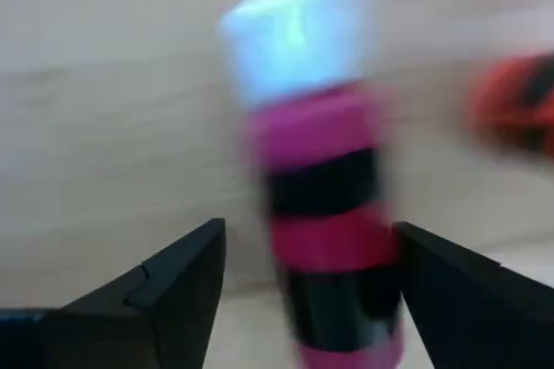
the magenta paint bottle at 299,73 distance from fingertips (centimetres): 4.8
